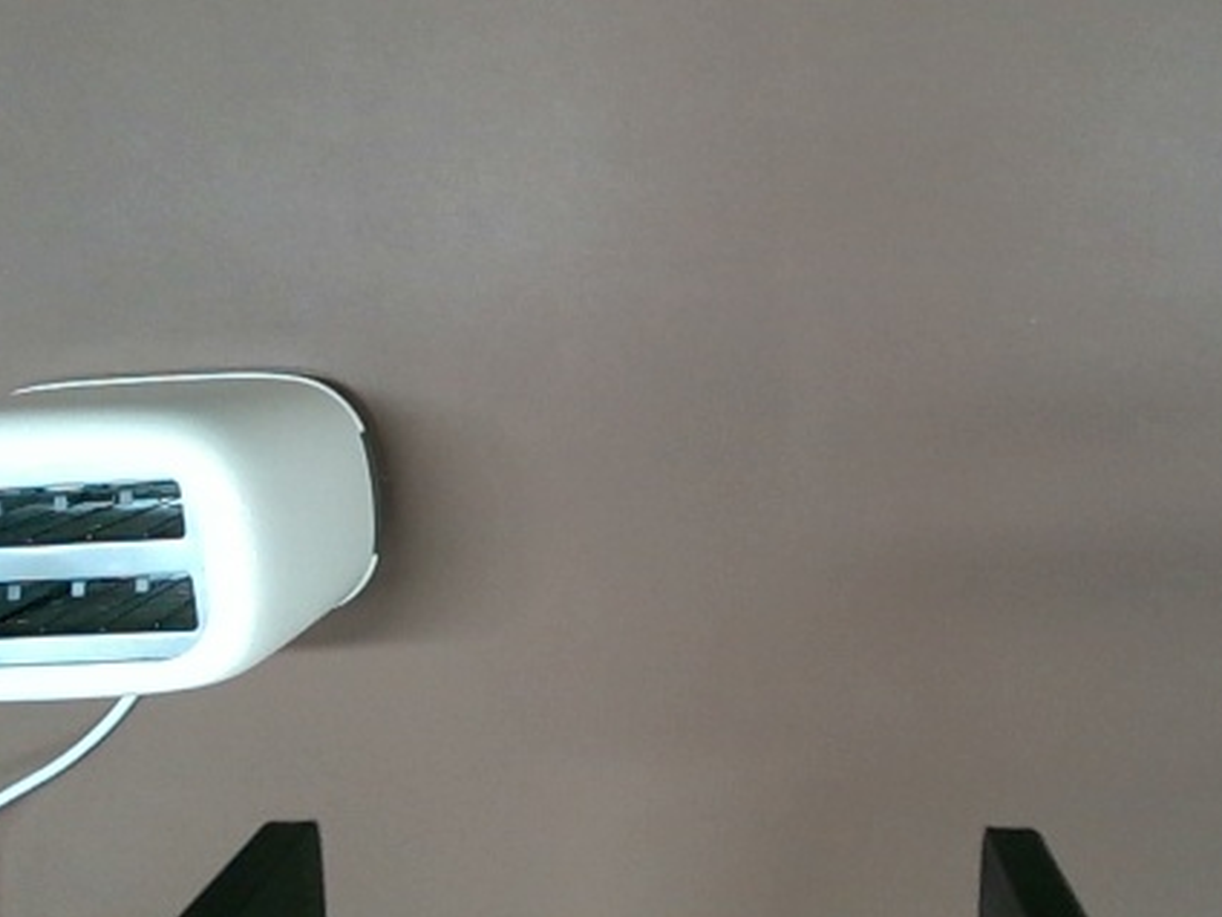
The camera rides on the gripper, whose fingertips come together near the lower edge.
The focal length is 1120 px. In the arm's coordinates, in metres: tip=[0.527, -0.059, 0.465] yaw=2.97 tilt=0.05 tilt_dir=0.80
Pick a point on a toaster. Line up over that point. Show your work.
Toaster: at (76, 569)
Spot straight below the gripper: (726, 473)
Offset right in the image ≈ -0.295 m
Offset up in the image ≈ -0.022 m
Image right, in the arm's axes = (cos(yaw), sin(yaw)) = (cos(2.97), sin(2.97)) = (-0.985, 0.171)
Image up, in the arm's axes = (-sin(yaw), cos(yaw)) = (-0.171, -0.985)
Move = offset right × image right + offset up × image up = -0.295 × (-0.985, 0.171) + (-0.022) × (-0.171, -0.985) = (0.294, -0.029) m
Goal = tip + move = (0.527, -0.059) + (0.294, -0.029) = (0.821, -0.088) m
Distance to move = √(0.294² + (-0.029)²) = 0.295 m
Lined up before moving (within 0.02 m)? 0.295 ≥ 0.02, so no
